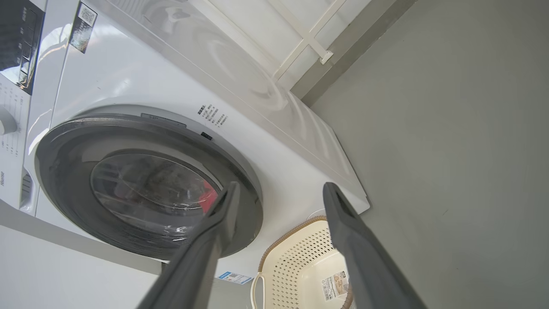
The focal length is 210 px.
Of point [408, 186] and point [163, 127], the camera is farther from point [408, 186].
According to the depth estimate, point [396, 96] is 68.5 cm from the camera.
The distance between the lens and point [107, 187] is 50.2 cm.
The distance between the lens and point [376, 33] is 93.3 cm.
